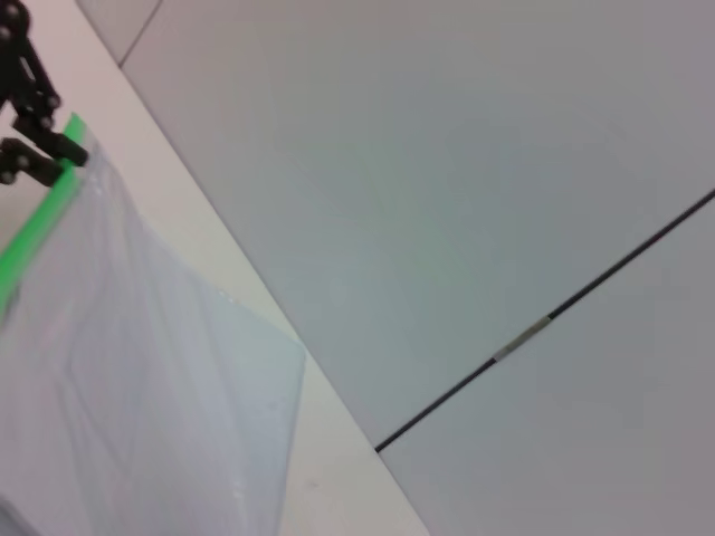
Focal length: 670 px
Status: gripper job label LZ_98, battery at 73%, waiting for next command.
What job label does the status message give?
The job label is LZ_98.

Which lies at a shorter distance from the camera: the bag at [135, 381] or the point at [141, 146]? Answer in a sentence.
That would be the bag at [135, 381].

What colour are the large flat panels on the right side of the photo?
Light grey

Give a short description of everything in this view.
A translucent, pale plastic item with a bright green strip along its top hangs at the left, with dark gripper-like parts at the strip. Behind it are a cream-coloured surface and large, plain grey panels separated by dark seams. The whole view is tilted and slightly blurry.

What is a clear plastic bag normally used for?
Holding or storing things

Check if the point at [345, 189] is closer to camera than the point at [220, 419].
No

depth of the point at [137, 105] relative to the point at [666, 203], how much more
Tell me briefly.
Around 20.2 cm deeper.

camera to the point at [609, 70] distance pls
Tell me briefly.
Approximately 37.9 cm.

